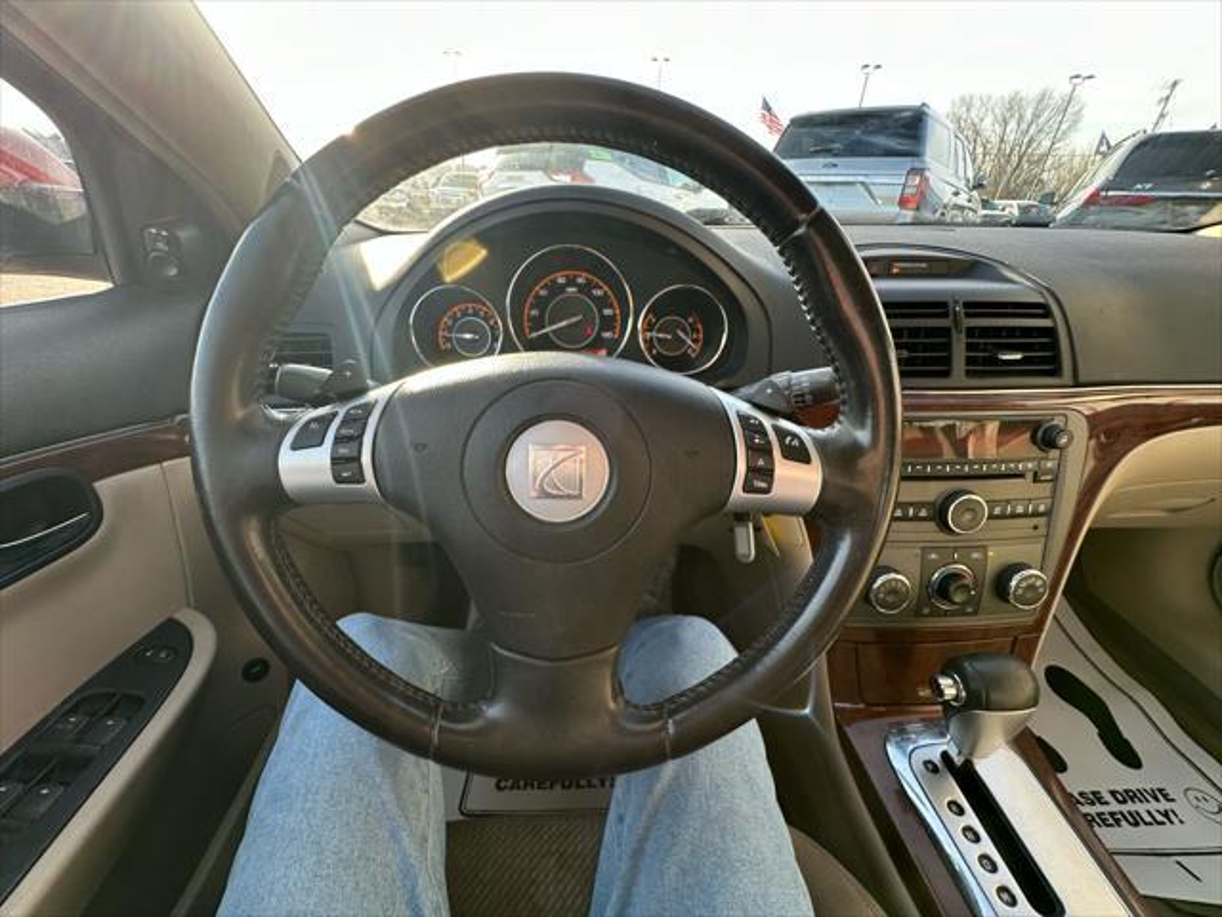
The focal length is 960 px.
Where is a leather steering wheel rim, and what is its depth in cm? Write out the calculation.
Pixel: (260, 430)
Edge pixels: (209, 304), (879, 545)
Span in the image = √((879 - 209)² + (545 - 304)²) = 712 px
Actual span ≈ 37.7 cm
Depth = focal length · actual span / span in the image = 960 · 37.7 / 712 = 50.8 cm
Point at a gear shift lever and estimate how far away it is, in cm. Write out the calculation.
Pixel: (984, 702)
Edge pixels: (955, 755), (1009, 656)
Span in the image = √((1009 - 955)² + (755 - 656)²) = 113 px
Actual span ≈ 8.8 cm
Depth = focal length · actual span / span in the image = 960 · 8.8 / 113 = 74.8 cm
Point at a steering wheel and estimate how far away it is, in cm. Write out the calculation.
Pixel: (541, 453)
Edge pixels: (197, 362), (879, 539)
Span in the image = √((879 - 197)² + (539 - 362)²) = 705 px
Actual span ≈ 38.1 cm
Depth = focal length · actual span / span in the image = 960 · 38.1 / 705 = 51.9 cm
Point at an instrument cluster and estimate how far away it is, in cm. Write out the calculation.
Pixel: (569, 302)
Edge pixels: (405, 295), (737, 306)
Span in the image = √((737 - 405)² + (306 - 295)²) = 332 px
Actual span ≈ 30.9 cm
Depth = focal length · actual span / span in the image = 960 · 30.9 / 332 = 89.3 cm
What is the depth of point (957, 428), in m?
0.86
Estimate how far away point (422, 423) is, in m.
0.52
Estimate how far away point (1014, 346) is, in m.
0.89
